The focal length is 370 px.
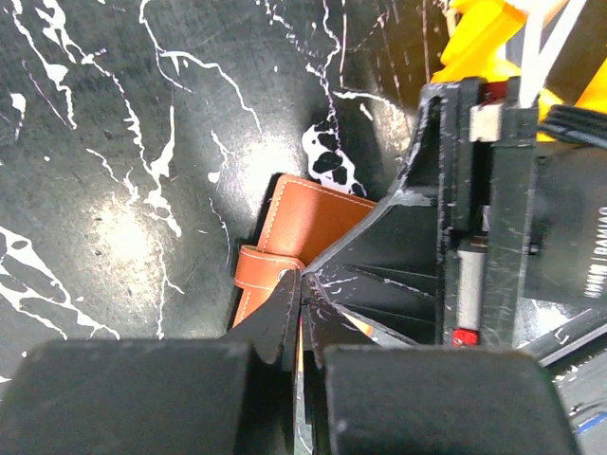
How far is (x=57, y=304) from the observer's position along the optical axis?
0.606 ft

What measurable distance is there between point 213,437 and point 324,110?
19.0 centimetres

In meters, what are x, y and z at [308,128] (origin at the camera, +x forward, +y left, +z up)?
(0.199, -0.002, 0.055)

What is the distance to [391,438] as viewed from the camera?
0.028 meters

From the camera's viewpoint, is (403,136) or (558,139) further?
(403,136)

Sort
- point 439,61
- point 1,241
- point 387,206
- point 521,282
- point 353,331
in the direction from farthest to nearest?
point 439,61 → point 1,241 → point 387,206 → point 521,282 → point 353,331

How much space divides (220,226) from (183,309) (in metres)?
0.051

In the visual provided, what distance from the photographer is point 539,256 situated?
0.370 ft

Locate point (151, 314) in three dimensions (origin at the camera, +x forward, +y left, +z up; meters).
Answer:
(0.198, 0.083, -0.045)

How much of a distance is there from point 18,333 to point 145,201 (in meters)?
0.091

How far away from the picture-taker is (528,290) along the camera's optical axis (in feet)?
0.393

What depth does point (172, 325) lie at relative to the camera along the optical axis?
202mm

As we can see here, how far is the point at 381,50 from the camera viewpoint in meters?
0.200

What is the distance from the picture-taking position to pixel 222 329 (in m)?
0.210

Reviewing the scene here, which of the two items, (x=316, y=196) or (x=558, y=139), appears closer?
(x=558, y=139)

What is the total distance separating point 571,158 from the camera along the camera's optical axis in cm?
11.0

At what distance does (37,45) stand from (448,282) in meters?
0.196
